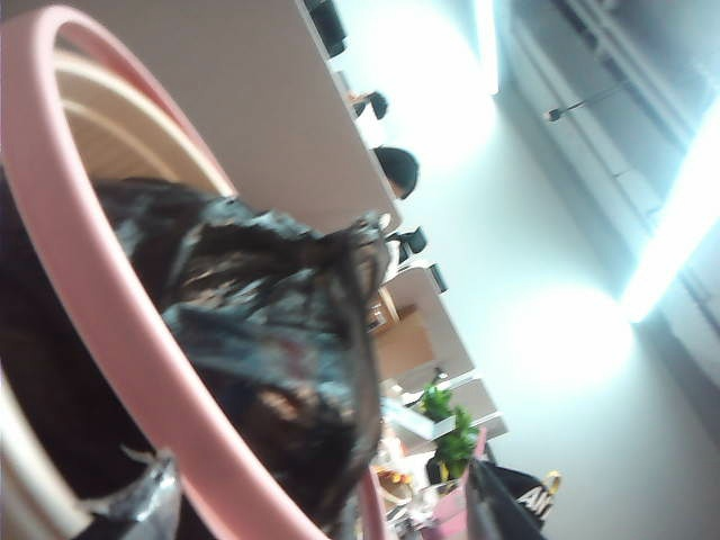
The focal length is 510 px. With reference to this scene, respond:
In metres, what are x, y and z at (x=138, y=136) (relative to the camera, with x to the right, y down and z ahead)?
(-0.120, -0.070, 0.268)

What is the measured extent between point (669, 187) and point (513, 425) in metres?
2.467

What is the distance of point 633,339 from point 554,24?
128.64 inches

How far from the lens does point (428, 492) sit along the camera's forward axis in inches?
52.12

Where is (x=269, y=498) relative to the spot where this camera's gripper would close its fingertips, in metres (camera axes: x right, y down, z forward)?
(-0.011, 0.009, 0.011)

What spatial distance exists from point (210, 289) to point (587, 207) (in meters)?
5.774

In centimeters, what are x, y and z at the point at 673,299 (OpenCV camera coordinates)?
(250.7, 23.4, 424.0)

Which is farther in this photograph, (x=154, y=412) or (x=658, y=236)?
(x=658, y=236)

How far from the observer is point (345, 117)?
2.403 feet

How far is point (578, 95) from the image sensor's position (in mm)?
4863

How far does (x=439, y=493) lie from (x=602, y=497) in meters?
3.707

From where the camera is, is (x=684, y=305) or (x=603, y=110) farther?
(x=603, y=110)

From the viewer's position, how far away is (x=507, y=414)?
15.633 ft

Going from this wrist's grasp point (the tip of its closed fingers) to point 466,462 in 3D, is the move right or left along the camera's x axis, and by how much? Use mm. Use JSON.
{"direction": "right", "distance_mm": 286}

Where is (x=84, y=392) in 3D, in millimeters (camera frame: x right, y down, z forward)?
(-81, 34, 146)

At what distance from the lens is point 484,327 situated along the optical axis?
5.089 meters

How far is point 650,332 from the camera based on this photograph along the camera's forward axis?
4819 millimetres

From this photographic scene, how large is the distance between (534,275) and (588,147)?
1326 millimetres

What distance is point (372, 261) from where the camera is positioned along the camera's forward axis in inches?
11.15

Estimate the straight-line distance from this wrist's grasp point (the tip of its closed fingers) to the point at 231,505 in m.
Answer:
0.023

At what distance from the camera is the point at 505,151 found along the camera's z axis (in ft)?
19.183

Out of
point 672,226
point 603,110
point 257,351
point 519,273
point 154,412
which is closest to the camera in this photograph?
point 154,412

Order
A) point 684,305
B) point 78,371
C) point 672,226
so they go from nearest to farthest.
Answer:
point 78,371
point 672,226
point 684,305

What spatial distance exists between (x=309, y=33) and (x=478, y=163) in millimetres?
5486

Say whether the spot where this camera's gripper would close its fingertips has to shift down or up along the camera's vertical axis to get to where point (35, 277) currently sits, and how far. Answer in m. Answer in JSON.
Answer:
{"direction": "up", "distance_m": 0.036}

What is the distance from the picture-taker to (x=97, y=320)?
103 mm
